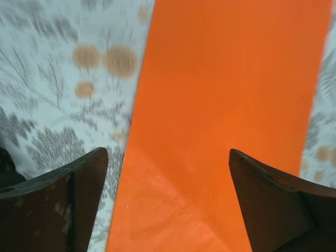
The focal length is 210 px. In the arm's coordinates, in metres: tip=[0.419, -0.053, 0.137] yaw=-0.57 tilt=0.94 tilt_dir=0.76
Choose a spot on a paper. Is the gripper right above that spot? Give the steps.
Paper: pixel (225, 105)
Spot straight below the gripper: (140, 144)
Offset right in the picture ≈ 0.122 m
Offset up in the picture ≈ 0.053 m
Picture right, in the arm's axes = (cos(yaw), sin(yaw)) = (cos(-0.57), sin(-0.57)) = (0.842, -0.540)
Picture up, in the arm's axes = (-sin(yaw), cos(yaw)) = (0.540, 0.842)
Move = offset right * picture right + offset up * picture up = 0.122 * (0.842, -0.540) + 0.053 * (0.540, 0.842) = (0.131, -0.021) m
Target = tip + move = (0.419, -0.053) + (0.131, -0.021) = (0.550, -0.074) m
Distance to move = sqrt(0.131^2 + (-0.021)^2) = 0.133 m
Lined up (within 0.02 m)? 0.133 >= 0.02, so no
